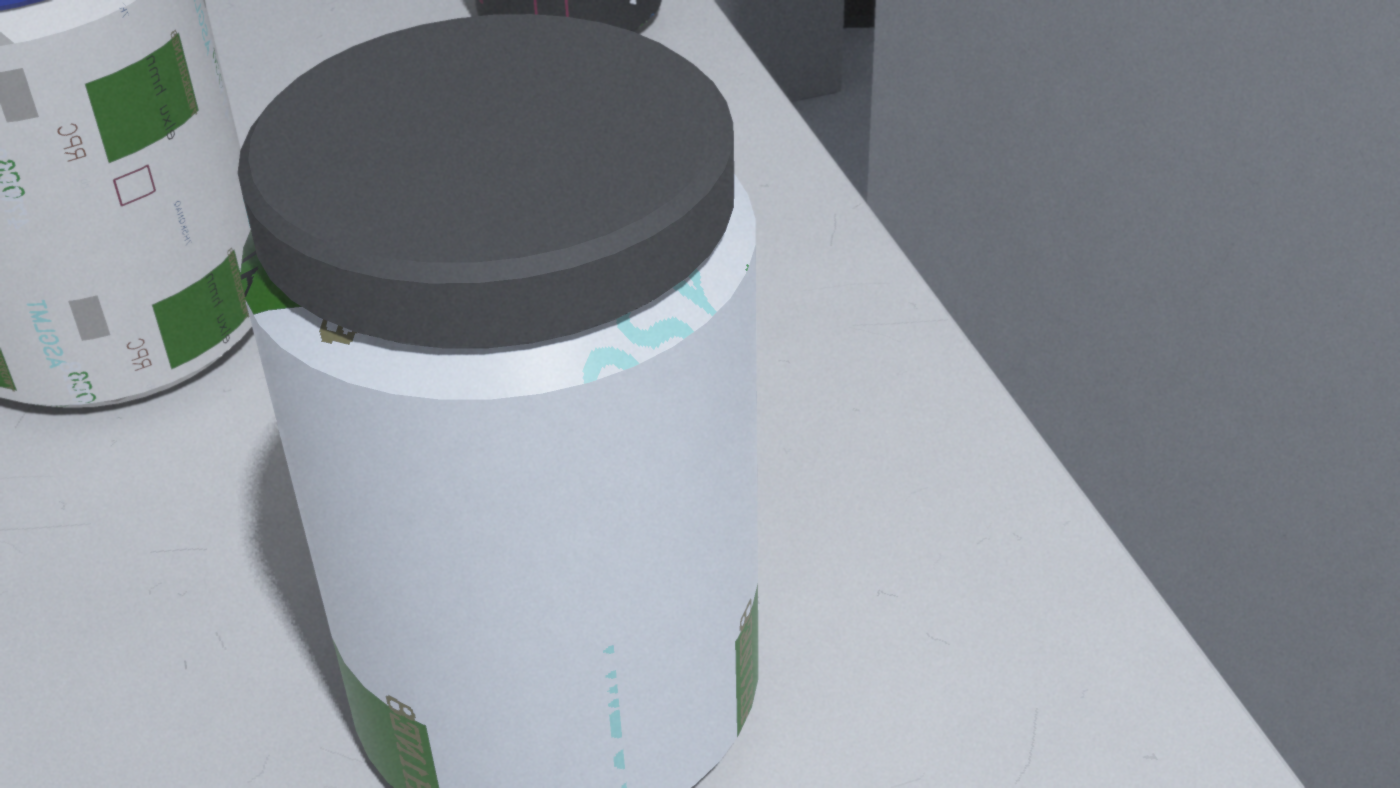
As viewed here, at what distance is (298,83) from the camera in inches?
10.38

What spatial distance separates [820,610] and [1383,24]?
0.35 m

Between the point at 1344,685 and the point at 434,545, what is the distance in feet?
1.76

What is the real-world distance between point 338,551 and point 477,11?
314 millimetres

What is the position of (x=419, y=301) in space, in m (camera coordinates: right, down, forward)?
(-0.039, -0.013, 0.228)

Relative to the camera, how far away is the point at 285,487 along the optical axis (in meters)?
0.38

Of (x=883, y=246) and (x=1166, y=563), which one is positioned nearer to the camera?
(x=883, y=246)

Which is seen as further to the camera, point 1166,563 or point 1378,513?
point 1166,563

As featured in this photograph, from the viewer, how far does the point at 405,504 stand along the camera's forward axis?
0.822 ft

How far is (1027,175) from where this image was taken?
0.86 m

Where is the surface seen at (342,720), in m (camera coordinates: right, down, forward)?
(-0.072, 0.065, 0.332)

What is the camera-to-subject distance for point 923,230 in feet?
3.31

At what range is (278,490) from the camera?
15.10 inches

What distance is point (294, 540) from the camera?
14.60 inches

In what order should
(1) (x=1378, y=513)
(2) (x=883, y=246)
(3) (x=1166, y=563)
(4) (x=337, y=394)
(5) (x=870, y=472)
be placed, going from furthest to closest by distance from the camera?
(3) (x=1166, y=563) → (1) (x=1378, y=513) → (2) (x=883, y=246) → (5) (x=870, y=472) → (4) (x=337, y=394)

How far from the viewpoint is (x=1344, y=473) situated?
0.65 metres

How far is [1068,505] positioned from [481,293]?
189mm

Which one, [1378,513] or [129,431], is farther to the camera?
[1378,513]

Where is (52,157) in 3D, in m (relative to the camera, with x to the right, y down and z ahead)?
(-0.140, -0.051, 0.358)

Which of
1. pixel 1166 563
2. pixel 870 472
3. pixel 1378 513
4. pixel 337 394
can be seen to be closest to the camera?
pixel 337 394

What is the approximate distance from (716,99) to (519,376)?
0.06 m

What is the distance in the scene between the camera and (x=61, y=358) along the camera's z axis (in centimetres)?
39.0

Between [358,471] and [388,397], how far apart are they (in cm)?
1.9
